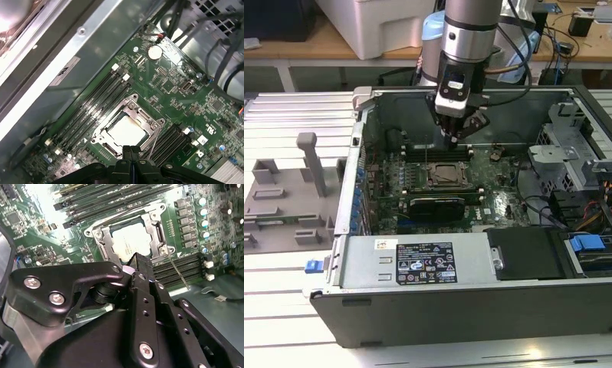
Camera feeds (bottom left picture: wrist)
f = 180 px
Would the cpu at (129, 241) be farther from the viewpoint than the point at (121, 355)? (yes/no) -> yes
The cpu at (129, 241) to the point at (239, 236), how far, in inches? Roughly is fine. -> 6in
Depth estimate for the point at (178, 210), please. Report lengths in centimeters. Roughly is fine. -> 21cm
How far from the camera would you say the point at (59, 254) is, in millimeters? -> 231mm
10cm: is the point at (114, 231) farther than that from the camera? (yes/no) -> yes
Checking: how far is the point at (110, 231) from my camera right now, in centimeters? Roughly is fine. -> 21cm
